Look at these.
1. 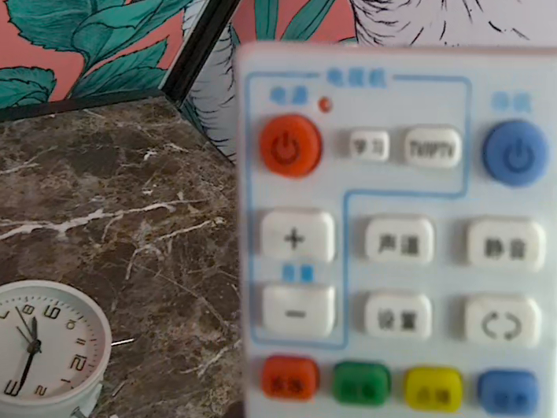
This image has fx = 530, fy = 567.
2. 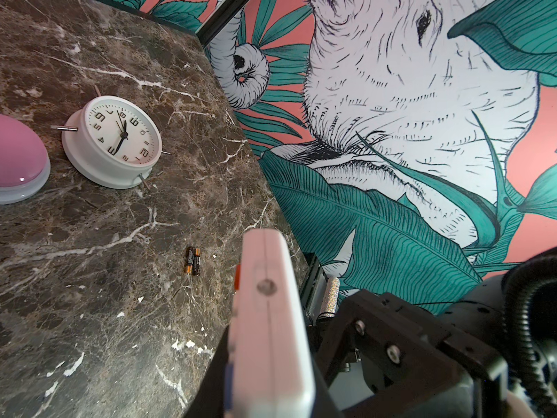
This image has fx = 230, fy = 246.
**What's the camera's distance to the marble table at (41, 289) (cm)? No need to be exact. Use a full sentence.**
The distance from the camera to the marble table at (41, 289) is 22 cm.

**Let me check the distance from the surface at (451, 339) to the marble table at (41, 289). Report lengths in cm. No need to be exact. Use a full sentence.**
Measured in 3D, the distance from the surface at (451, 339) to the marble table at (41, 289) is 34 cm.

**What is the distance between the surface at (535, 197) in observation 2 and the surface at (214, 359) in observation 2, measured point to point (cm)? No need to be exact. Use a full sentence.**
The vector from the surface at (535, 197) in observation 2 to the surface at (214, 359) in observation 2 has a length of 77 cm.

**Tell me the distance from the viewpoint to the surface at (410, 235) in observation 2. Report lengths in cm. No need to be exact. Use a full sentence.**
Along the camera's viewing axis, the surface at (410, 235) in observation 2 is 68 cm out.

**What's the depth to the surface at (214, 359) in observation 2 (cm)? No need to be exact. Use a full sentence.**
The depth of the surface at (214, 359) in observation 2 is 6 cm.

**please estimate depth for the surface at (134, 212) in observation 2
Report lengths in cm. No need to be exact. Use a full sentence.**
The range from the camera to the surface at (134, 212) in observation 2 is 33 cm.

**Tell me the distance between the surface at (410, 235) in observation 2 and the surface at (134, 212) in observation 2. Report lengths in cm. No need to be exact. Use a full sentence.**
The straight-line distance between the surface at (410, 235) in observation 2 and the surface at (134, 212) in observation 2 is 68 cm.

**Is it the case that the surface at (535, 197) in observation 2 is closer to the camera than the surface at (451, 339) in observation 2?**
No

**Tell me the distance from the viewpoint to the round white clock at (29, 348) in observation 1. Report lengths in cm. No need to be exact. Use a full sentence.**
Measured from the camera, the round white clock at (29, 348) in observation 1 is 45 cm away.

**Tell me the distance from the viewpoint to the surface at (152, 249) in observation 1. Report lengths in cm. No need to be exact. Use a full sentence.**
The camera sees the surface at (152, 249) in observation 1 at a depth of 64 cm.

